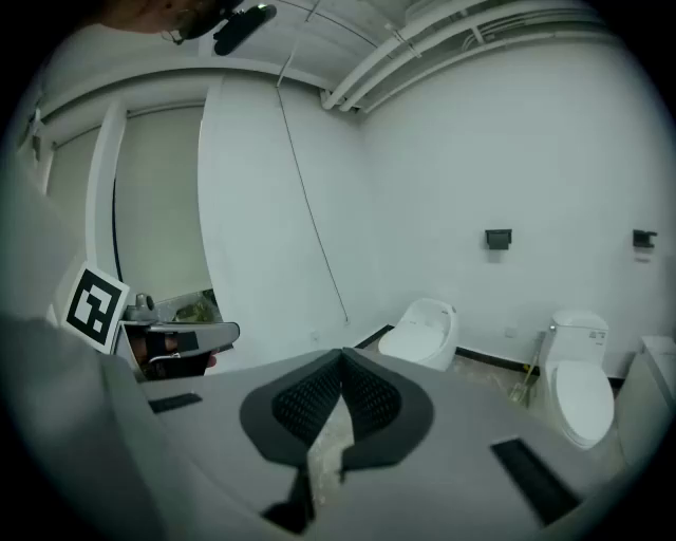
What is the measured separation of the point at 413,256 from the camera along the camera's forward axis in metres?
1.41

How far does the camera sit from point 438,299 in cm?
128.9

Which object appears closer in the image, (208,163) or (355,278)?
(208,163)

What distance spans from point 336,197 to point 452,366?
1800 millimetres

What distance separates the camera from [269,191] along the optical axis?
1016 mm

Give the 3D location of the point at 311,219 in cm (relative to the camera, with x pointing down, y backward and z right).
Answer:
(-41.9, -121.8, -23.1)

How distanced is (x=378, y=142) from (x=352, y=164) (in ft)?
1.24

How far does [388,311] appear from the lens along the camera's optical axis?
5.905 ft

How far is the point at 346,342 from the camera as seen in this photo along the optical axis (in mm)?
1498

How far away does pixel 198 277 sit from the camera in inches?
33.02

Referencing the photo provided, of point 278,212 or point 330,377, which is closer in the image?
point 330,377

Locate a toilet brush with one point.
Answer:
[523,388]

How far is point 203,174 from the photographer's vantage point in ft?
2.44

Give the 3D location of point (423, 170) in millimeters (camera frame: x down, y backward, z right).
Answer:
(-854, -1123, 695)

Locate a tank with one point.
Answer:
(581,388)

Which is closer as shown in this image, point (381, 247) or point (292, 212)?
point (292, 212)

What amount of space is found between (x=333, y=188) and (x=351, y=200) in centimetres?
21.3

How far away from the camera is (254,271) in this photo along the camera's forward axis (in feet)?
3.24

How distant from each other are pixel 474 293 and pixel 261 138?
2.03m
